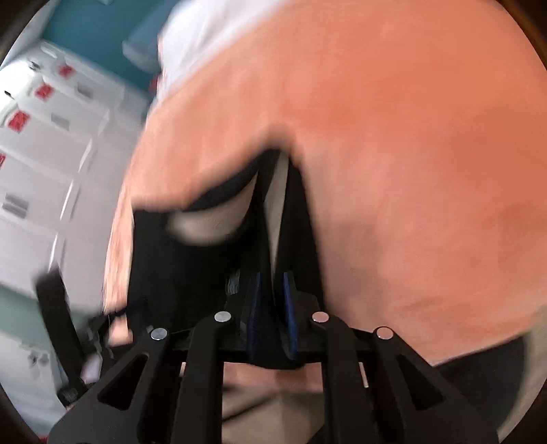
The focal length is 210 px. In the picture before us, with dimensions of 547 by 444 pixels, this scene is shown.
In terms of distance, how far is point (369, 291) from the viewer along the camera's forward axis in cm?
12.0

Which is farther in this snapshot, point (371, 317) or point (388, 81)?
point (388, 81)

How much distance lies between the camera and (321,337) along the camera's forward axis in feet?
0.23

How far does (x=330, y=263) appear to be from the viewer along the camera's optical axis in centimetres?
14.4

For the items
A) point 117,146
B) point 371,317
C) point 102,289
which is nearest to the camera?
point 371,317

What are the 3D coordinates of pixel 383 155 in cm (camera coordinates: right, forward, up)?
(9.0, 14.7, 5.5)

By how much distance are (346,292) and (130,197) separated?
2.114 feet

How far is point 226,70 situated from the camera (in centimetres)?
46.2

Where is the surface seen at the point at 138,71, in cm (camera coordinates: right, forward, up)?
(-128.9, 132.1, 147.4)

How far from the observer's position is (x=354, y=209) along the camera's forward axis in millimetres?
148

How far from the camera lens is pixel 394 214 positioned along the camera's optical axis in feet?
0.42

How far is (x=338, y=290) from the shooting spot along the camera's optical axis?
134mm

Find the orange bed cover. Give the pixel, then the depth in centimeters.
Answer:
[411, 137], 13.7 centimeters

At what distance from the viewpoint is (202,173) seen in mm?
296

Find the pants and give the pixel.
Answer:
[164, 265]

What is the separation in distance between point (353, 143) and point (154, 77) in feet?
7.25

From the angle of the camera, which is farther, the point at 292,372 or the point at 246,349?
the point at 292,372

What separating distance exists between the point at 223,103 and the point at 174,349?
0.42 m

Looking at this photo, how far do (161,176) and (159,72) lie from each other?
1.63 meters
